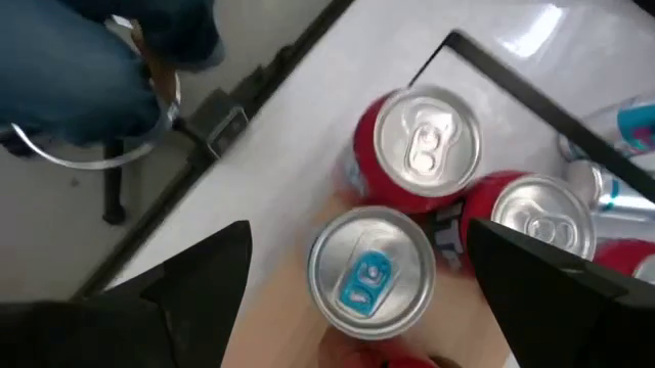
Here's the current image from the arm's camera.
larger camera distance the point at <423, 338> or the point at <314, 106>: point at <314, 106>
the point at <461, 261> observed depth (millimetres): 174
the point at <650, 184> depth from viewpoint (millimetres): 152
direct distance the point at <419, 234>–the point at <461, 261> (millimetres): 49
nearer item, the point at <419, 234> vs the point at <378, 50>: point at <419, 234>
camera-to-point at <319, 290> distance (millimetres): 136
